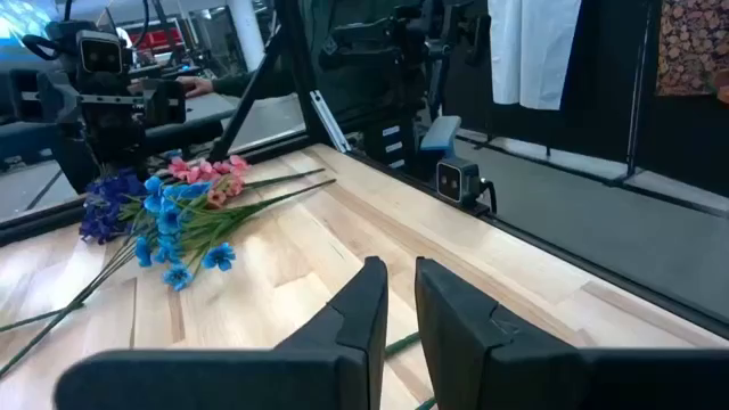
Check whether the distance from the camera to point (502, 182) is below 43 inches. No
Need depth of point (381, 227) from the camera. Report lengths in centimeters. 44.1 centimeters
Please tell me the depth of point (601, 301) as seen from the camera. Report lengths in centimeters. 28.3 centimeters
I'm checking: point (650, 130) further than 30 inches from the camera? Yes
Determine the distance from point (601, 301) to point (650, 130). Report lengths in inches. 77.6 inches
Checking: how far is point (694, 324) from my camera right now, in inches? 9.9 inches
